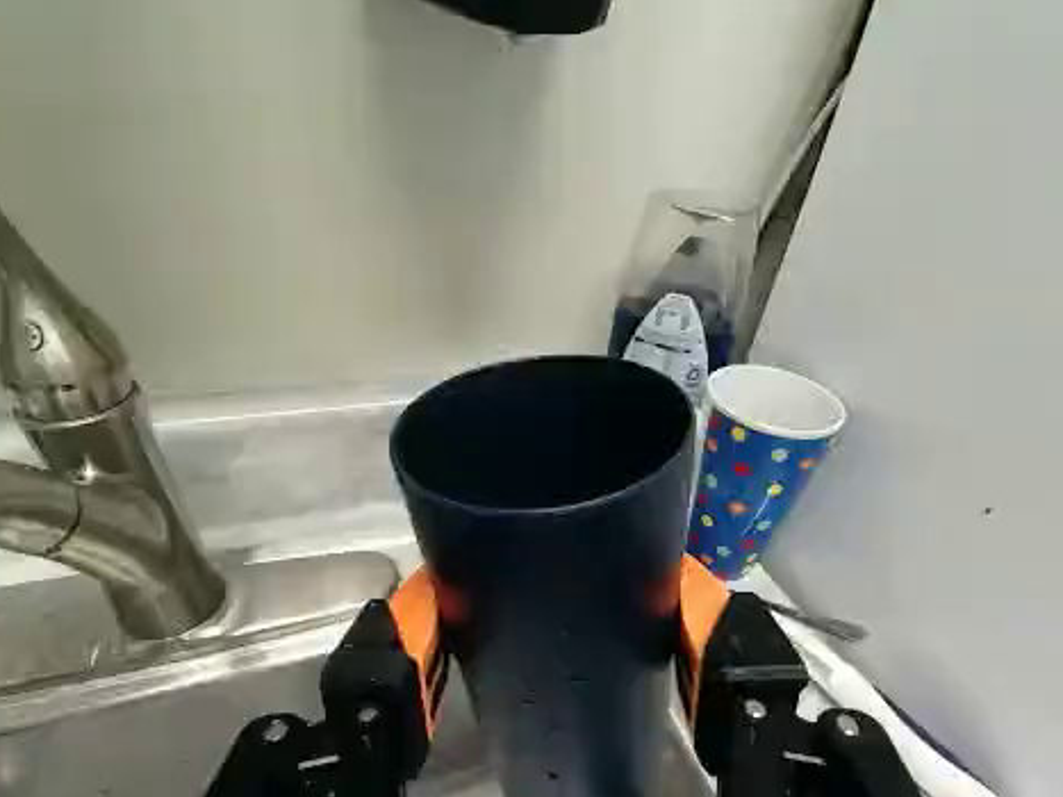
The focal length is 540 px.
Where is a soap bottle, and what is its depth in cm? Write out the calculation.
Location: (684, 288)
Edges: (622, 286), (741, 306)
Size in pixels = sqrt((741 - 622)**2 + (306 - 286)**2) = 121 px
Real size ~ 8.5 cm
Depth = focal length * real size / size in pixels = 540 * 8.5 / 121 = 37.9 cm
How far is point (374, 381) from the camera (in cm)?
40.3
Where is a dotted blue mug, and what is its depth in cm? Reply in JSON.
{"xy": [775, 420], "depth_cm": 34.6}
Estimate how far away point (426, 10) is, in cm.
28.3
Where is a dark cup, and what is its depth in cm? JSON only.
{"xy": [542, 470], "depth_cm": 18.4}
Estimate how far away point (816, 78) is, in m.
0.373
